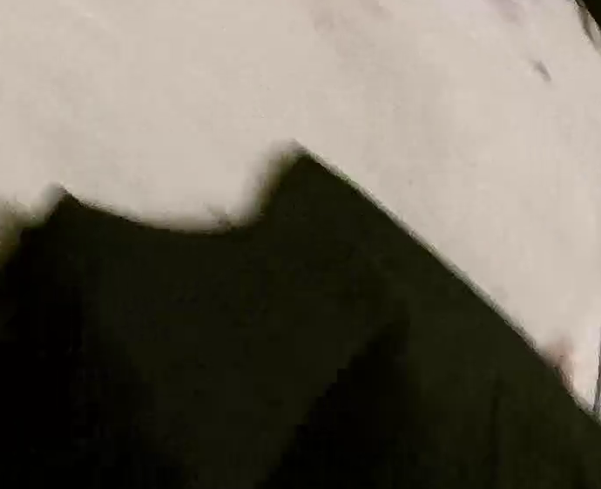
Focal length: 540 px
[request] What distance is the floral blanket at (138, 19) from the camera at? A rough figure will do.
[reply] 12 cm
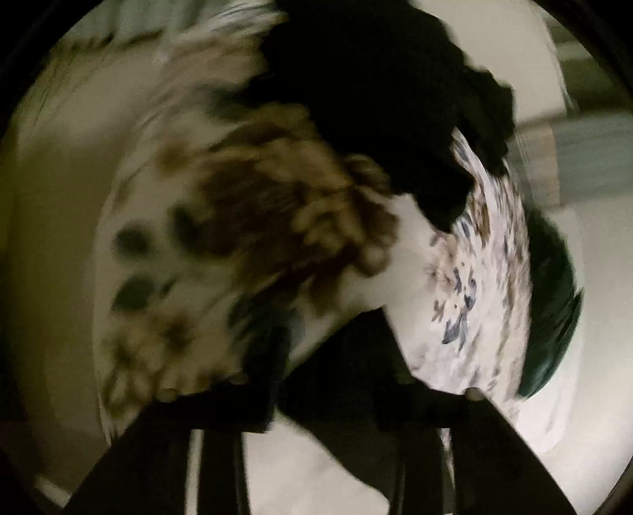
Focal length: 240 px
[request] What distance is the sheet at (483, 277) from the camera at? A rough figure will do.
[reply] 29 cm
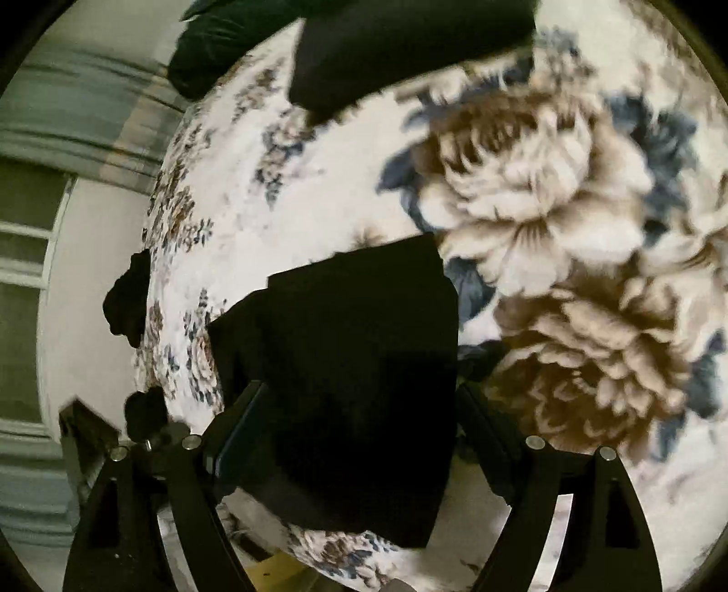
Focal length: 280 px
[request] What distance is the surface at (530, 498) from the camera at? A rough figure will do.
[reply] 4 cm
